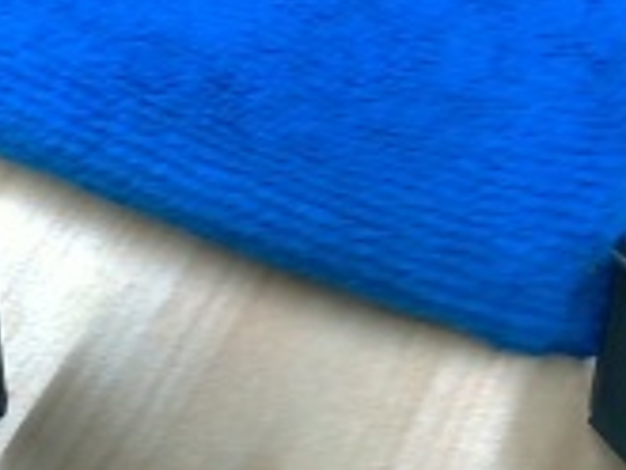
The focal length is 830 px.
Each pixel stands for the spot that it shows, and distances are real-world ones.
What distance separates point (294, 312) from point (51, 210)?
1.49 inches

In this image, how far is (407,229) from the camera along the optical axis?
0.102 m

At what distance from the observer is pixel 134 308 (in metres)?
0.109

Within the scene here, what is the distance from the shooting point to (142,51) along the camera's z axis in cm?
11.2

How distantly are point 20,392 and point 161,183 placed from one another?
34 millimetres

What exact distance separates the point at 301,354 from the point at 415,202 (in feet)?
0.079

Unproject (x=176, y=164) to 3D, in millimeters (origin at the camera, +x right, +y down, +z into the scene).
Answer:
(-18, -9, 108)

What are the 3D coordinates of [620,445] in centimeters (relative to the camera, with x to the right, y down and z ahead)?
(3.6, 2.5, 9.8)

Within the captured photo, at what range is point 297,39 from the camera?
0.371 ft

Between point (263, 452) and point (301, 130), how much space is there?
4.1 centimetres

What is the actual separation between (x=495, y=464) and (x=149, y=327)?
0.047 metres

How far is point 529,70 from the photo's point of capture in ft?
0.368

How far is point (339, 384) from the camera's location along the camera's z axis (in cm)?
10.5

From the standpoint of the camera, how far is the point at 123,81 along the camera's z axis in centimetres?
10.9

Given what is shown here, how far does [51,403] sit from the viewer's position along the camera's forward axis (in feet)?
0.338

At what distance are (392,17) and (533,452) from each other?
6.0cm

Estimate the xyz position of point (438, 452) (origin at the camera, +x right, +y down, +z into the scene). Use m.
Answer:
(0.015, 0.027, 0.102)

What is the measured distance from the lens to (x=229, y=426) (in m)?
0.102
